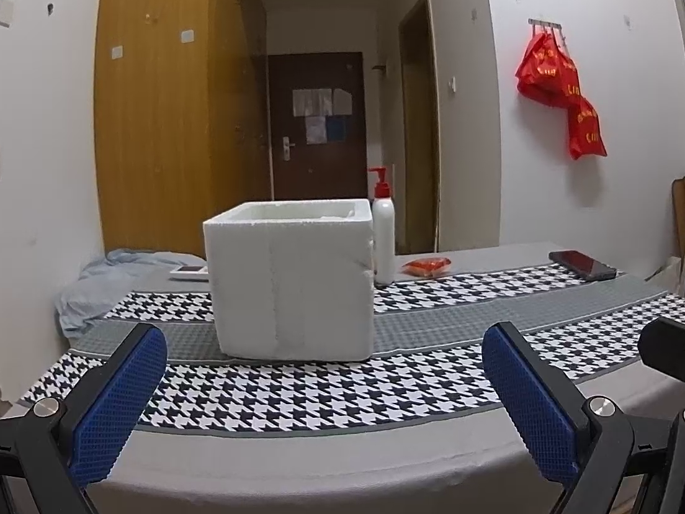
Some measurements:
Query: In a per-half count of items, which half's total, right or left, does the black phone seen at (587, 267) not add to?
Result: Left.
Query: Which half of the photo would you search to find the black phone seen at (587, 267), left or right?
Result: Right.
